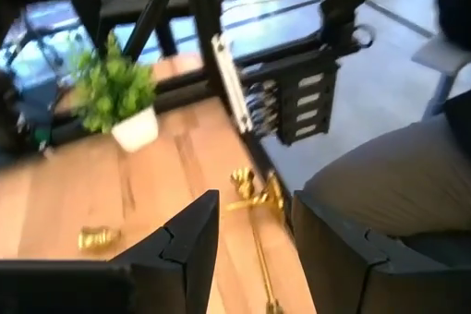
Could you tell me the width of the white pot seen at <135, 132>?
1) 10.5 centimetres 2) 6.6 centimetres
2

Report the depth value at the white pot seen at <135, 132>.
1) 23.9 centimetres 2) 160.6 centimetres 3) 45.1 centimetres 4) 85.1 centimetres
3

